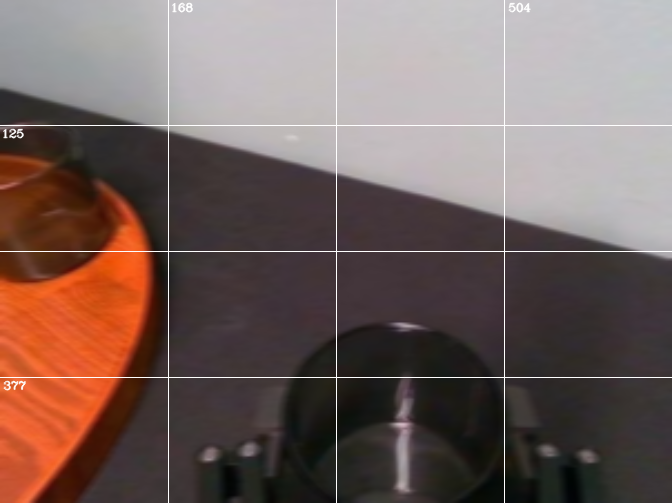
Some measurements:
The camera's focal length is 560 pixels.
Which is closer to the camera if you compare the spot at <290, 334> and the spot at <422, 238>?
the spot at <290, 334>

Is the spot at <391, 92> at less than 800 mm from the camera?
yes

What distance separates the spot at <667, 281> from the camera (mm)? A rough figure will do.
283 mm

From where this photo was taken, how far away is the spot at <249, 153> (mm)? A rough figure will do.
417 mm

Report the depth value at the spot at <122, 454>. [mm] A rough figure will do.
231 mm

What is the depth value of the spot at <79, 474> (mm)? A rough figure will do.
218 mm

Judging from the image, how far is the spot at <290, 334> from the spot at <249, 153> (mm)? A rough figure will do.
187 mm

